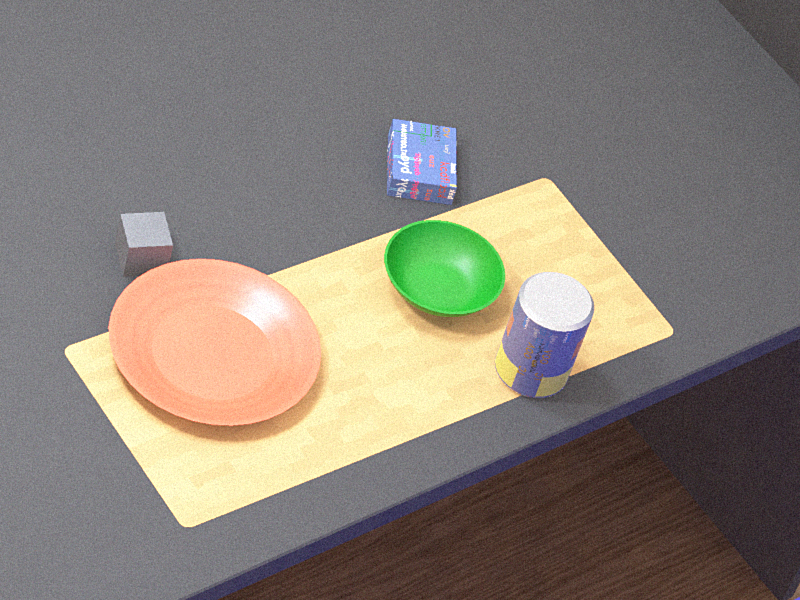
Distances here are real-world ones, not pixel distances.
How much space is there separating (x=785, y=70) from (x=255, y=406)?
2.687 feet

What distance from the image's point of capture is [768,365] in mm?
3334

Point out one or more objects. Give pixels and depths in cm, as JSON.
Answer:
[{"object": "block", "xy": [143, 242], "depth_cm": 271.8}, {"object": "box", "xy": [422, 162], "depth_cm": 288.8}]

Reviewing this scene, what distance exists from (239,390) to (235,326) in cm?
7.9

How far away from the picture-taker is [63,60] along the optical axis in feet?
9.566

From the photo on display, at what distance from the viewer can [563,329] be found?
2.669 metres

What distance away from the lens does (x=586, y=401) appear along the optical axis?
9.056 feet

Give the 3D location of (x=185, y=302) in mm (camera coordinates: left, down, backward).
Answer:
(207, 2, -2729)

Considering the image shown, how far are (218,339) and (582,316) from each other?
349 mm

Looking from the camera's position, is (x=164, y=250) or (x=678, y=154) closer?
(x=164, y=250)

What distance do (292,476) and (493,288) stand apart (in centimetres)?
31.4

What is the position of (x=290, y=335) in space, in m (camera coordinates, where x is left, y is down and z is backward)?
(0.105, 0.034, -2.721)

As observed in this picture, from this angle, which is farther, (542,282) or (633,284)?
(633,284)

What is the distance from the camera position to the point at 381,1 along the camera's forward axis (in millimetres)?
3073

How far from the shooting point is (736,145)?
3.041 metres

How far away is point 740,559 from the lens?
350.2 centimetres

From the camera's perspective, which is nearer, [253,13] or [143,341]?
[143,341]

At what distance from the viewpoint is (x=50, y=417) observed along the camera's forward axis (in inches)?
102.87
